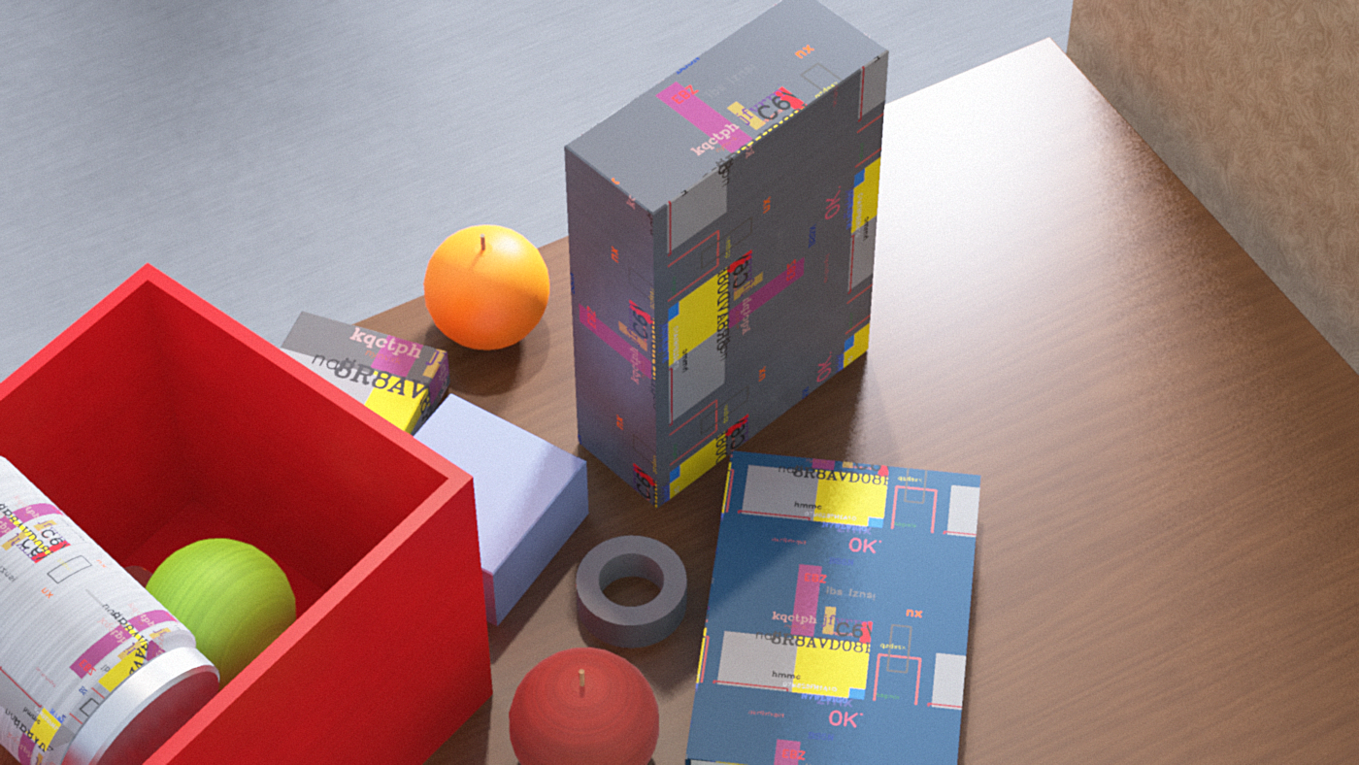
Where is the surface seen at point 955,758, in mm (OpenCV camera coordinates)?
(127, 174, 1400)

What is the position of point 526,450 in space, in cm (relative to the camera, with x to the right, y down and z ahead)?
(-7.5, 3.4, 149.1)

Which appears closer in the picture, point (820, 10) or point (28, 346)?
point (820, 10)

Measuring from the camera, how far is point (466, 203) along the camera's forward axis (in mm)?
2691

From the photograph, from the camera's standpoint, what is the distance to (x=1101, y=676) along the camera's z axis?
145.8cm

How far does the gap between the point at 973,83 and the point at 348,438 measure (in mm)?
510

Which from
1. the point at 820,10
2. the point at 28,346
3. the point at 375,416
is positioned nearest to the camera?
the point at 375,416

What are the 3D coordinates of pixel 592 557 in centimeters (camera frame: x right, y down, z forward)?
(-4.2, 8.5, 148.1)

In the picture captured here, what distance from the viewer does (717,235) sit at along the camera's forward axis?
1.407 m

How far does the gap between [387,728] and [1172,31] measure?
600mm

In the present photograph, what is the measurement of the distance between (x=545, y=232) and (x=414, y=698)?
1312 millimetres

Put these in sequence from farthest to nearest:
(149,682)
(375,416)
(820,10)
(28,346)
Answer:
(28,346)
(820,10)
(375,416)
(149,682)

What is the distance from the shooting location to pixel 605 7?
2.850 metres

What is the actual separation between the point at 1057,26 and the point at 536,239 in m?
0.547

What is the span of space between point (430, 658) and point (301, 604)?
12.8 centimetres

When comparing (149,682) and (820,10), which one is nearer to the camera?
(149,682)

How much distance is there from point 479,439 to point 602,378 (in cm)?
6.9

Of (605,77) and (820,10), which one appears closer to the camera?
(820,10)

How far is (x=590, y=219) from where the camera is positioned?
140.3 centimetres

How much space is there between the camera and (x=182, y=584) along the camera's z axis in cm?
132.0

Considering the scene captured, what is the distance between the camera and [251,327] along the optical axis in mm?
2599

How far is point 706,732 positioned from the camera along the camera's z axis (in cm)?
141.0

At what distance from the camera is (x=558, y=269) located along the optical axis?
64.01 inches
